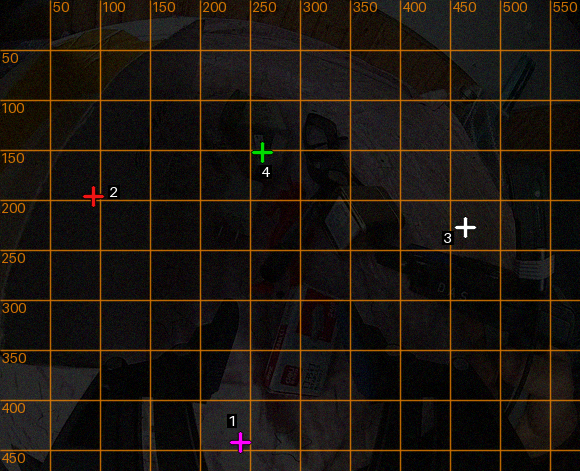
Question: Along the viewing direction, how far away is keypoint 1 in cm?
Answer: approximately 10.3 centimeters

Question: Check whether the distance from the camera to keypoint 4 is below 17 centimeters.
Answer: no

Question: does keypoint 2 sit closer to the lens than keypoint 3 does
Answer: yes

